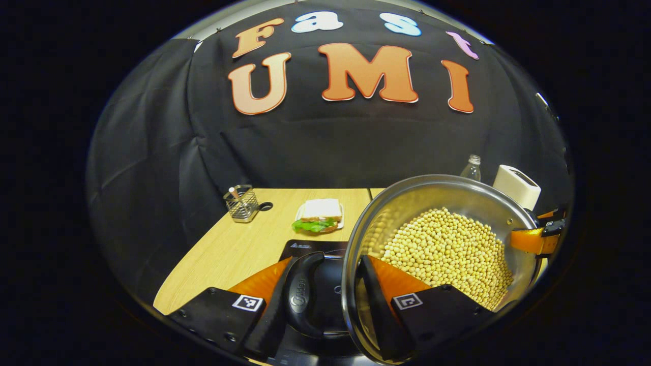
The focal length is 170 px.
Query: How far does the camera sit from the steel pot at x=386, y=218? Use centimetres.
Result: 17.0 centimetres
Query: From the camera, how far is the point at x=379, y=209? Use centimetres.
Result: 15.5 centimetres
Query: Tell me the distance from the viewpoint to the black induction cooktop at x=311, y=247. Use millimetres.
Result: 315 millimetres
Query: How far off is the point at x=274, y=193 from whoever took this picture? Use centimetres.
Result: 67.3 centimetres
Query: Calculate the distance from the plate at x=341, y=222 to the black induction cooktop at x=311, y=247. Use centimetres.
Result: 14.9 centimetres
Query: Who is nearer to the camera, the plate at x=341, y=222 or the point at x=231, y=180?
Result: the plate at x=341, y=222
